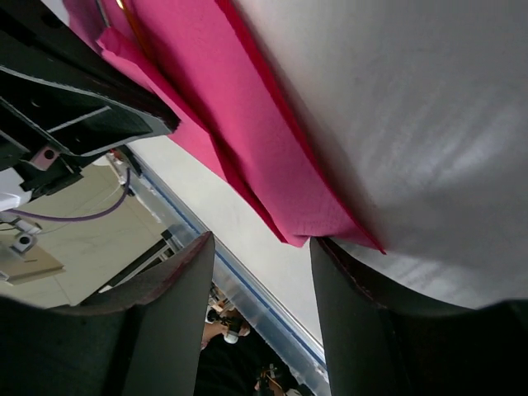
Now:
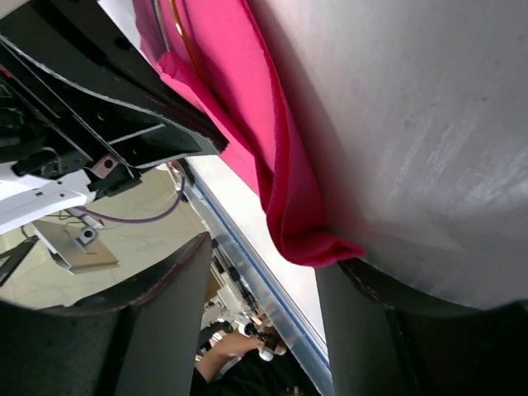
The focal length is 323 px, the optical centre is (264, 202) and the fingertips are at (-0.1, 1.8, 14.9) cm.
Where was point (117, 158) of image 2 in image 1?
[58, 148]
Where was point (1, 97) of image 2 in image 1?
out of view
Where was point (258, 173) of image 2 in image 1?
[216, 150]
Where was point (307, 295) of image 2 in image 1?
[270, 268]
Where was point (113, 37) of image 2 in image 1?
[39, 14]
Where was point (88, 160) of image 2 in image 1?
[24, 152]
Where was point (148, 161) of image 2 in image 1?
[95, 148]
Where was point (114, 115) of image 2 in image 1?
[50, 100]
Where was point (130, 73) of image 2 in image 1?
[64, 52]
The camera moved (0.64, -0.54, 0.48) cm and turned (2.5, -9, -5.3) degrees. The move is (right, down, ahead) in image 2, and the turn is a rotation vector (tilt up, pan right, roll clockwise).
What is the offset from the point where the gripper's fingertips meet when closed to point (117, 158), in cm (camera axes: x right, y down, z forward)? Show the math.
Same point in image 1: (58, 148)
Lens distortion: small, but the parallax is too slight for a reliable depth
Estimated depth ≈ 22.3 cm
Right of the camera ≈ -10.3 cm
Down from the camera ≈ -3.0 cm
Offset = (right, down, depth) - fingertips = (-10.3, -3.0, 22.3) - (-0.1, 1.8, 14.9) = (-10.2, -4.8, 7.4) cm
Between the fingers? no
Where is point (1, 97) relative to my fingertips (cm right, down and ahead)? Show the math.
Same point in image 1: out of view, so can't triangulate
Estimated depth ≈ 21.9 cm
Right of the camera ≈ -18.1 cm
Down from the camera ≈ -7.2 cm
Offset = (right, down, depth) - fingertips = (-18.1, -7.2, 21.9) - (-0.1, 1.8, 14.9) = (-18.0, -9.0, 7.0) cm
Between the fingers? no
